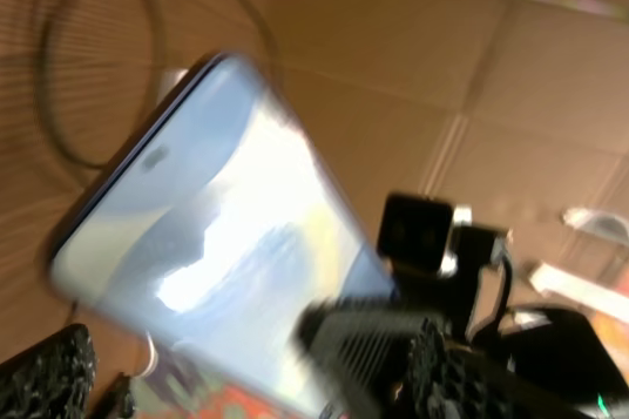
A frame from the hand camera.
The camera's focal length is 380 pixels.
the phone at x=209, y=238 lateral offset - 1.3cm to the left
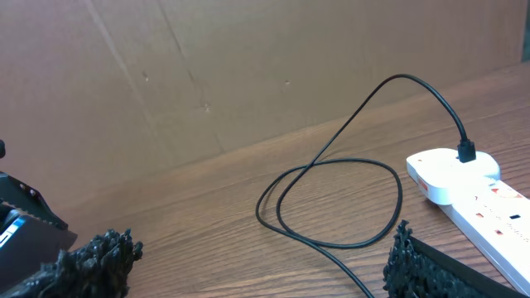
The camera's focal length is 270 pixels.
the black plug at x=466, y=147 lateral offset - 20.4cm to the right
